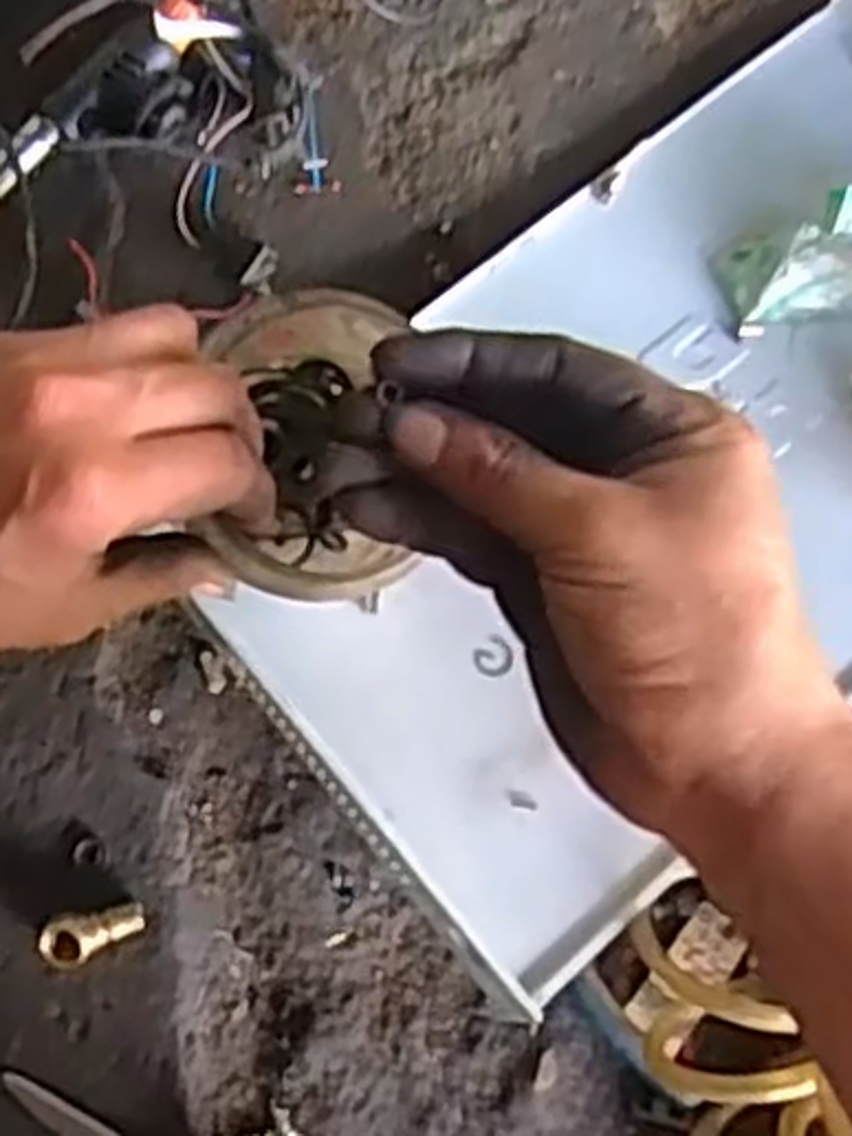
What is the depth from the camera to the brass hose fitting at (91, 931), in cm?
54.6
